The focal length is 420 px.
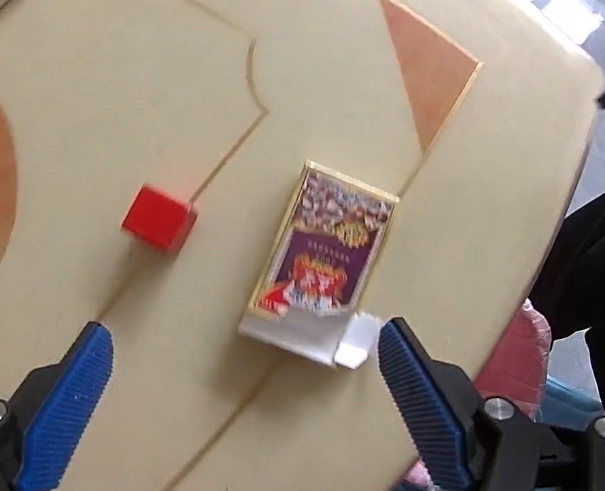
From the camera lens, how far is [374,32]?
0.272 metres

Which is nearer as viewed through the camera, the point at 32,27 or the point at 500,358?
the point at 32,27

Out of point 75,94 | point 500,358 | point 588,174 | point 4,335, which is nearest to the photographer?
point 4,335

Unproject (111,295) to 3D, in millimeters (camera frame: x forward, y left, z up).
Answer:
(232, 114, -31)

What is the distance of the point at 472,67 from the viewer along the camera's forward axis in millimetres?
280

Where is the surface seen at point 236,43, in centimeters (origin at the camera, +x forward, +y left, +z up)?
(25.8, 4.2, 13.8)

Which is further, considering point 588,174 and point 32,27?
point 588,174

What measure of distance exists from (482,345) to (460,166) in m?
0.120

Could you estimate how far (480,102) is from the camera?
276 millimetres

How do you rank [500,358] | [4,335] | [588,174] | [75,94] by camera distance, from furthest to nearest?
[588,174] → [500,358] → [75,94] → [4,335]

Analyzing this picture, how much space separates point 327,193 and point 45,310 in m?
0.188

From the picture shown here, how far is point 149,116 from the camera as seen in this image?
24.6cm

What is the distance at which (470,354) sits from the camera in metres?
0.256

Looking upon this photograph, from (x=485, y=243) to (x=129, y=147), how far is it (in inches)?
9.50

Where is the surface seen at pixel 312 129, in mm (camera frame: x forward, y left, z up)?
(258, -7, 73)

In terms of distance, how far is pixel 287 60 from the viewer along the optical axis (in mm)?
261

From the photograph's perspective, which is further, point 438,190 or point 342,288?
point 438,190

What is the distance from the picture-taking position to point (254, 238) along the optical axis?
9.69 inches

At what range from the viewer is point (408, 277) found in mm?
255

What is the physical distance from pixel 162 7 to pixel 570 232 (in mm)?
587

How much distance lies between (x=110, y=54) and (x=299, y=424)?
27.6 centimetres

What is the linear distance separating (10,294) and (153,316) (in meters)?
0.102

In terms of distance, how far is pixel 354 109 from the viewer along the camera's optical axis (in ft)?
0.862
